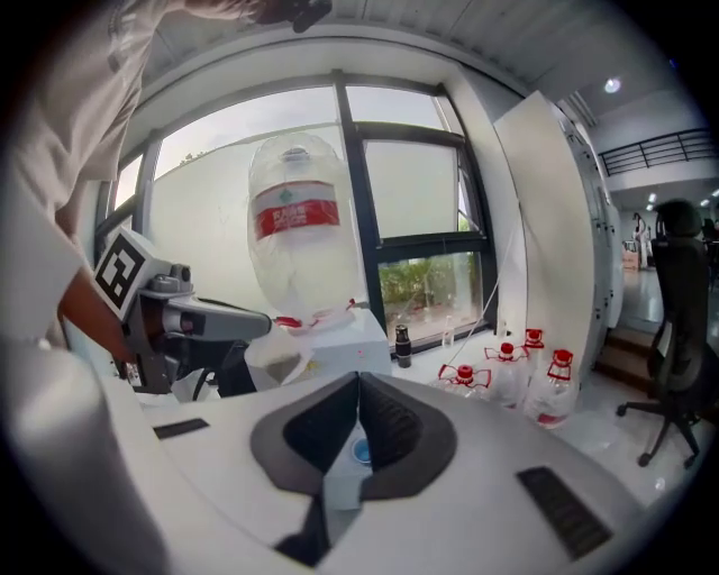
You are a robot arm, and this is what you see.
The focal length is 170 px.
Who is nearer to the camera, the spot at (307,323) or the spot at (408,155)?
the spot at (307,323)

Who is nearer to the camera, the spot at (385,337) or the spot at (398,298)?
the spot at (385,337)

Who is nearer to the camera, the spot at (270,193) or the spot at (492,176)?
the spot at (270,193)

